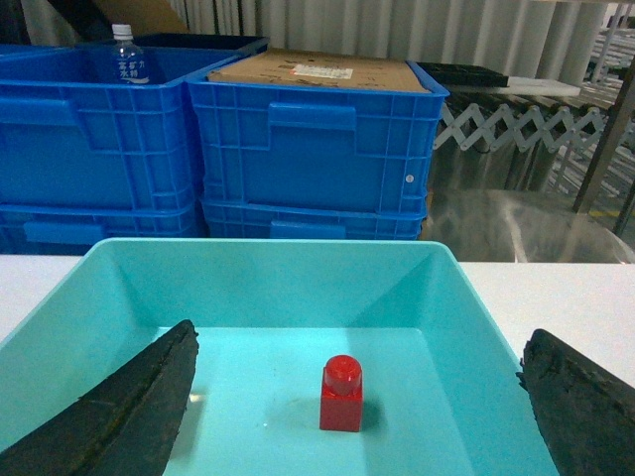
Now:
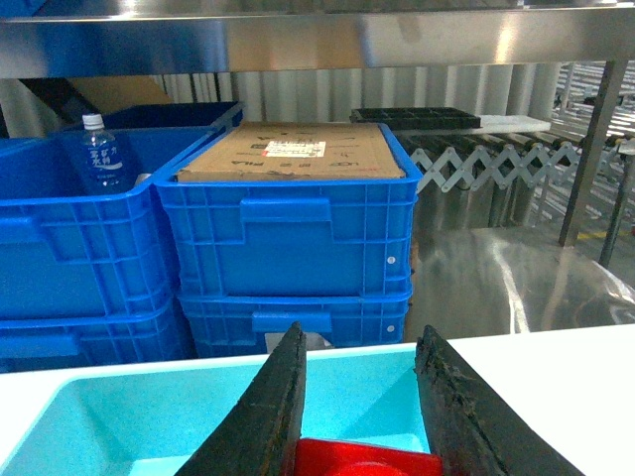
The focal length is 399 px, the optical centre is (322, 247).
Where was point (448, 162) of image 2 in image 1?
[470, 119]
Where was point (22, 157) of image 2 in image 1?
[52, 61]
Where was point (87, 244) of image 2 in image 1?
[120, 133]
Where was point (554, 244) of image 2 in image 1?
[567, 210]
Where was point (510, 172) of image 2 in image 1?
[532, 134]
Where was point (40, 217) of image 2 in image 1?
[76, 102]
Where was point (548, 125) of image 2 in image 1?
[577, 91]
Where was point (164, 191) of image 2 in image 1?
[195, 91]
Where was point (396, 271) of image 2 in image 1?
[413, 190]
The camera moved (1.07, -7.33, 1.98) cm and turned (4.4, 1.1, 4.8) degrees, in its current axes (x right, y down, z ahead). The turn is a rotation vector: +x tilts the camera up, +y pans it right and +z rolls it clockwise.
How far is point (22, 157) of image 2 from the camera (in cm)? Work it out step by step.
Same point in image 1: (52, 61)
Lens distortion: small
Without the rotation = (52, 61) rotated by (-4.4, -1.1, -4.8) degrees = (36, 118)
Shift in y = 118 − 157 = -39 px
Pixels from centre = 118 − 247 = -129 px
Depth = (focal length × move down − pixels from centre × move ahead) ÷ shift = (399 × (-7.33) − (-129) × 1.98) ÷ (-39) = (-2924.67 − (-255.42)) ÷ (-39) = -2669.25 ÷ (-39) = 68.4 cm
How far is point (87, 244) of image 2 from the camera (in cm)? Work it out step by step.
Same point in image 1: (120, 133)
Lens distortion: small
Without the rotation = (120, 133) rotated by (-4.4, -1.1, -4.8) degrees = (106, 182)
Shift in y = 182 − 244 = -62 px
Pixels from centre = 182 − 247 = -65 px
Depth = (focal length × move down − pixels from centre × move ahead) ÷ shift = (399 × (-7.33) − (-65) × 1.98) ÷ (-62) = (-2924.67 − (-128.7)) ÷ (-62) = -2795.97 ÷ (-62) = 45.1 cm
